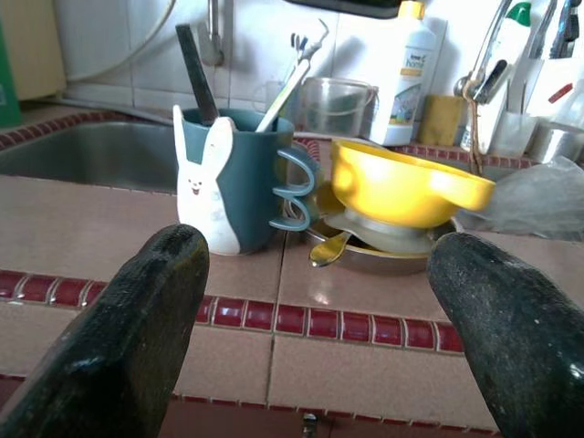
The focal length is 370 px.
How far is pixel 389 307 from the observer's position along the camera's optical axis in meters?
0.244

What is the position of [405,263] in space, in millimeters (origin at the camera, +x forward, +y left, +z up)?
(255, -77, -32)

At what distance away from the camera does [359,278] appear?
0.878 ft

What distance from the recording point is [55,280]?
0.231 meters

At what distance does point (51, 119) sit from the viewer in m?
0.574

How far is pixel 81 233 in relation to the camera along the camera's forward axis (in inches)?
11.13

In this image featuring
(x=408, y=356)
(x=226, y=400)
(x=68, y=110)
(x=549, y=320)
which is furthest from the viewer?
(x=68, y=110)

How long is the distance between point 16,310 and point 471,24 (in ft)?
2.540

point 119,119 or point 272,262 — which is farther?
point 119,119

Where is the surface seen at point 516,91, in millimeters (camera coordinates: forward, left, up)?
(708, -432, 247)

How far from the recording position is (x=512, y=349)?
68 mm

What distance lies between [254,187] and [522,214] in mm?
521

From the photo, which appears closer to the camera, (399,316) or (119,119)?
(399,316)

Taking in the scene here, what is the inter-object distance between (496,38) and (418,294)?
0.588 meters

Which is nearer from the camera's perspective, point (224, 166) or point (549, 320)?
point (549, 320)

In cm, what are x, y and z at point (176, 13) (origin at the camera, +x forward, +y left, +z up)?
(65.9, 21.6, 37.3)

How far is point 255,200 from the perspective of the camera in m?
0.243

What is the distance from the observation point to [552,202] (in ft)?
1.866

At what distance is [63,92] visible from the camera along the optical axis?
0.716m

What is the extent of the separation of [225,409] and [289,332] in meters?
0.109

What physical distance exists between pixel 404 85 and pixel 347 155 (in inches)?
16.28

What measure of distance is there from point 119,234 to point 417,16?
57.0 centimetres

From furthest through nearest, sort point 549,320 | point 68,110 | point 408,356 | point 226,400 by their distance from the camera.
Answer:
1. point 68,110
2. point 226,400
3. point 408,356
4. point 549,320
